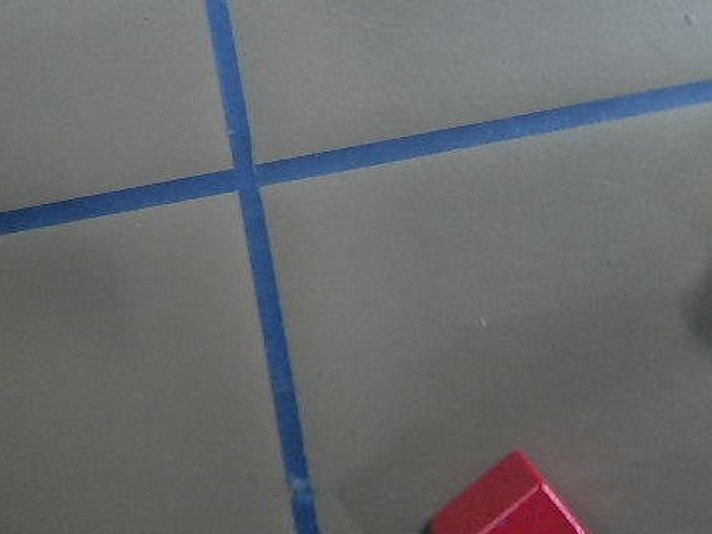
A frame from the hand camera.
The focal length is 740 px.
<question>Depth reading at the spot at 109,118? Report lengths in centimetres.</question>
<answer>32.1 centimeters</answer>
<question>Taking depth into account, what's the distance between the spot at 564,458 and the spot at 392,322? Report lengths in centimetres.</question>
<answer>9.2 centimeters</answer>
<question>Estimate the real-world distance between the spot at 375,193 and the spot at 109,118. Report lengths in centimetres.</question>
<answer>12.0 centimeters</answer>
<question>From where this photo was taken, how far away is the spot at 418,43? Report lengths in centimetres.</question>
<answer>31.9 centimeters</answer>
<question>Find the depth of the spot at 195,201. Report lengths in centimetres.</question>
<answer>32.0 centimeters</answer>
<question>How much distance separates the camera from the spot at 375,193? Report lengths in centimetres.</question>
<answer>31.9 centimeters</answer>
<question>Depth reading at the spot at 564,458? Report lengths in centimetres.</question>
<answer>31.6 centimeters</answer>
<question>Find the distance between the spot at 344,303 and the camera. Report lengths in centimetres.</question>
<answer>31.9 centimeters</answer>
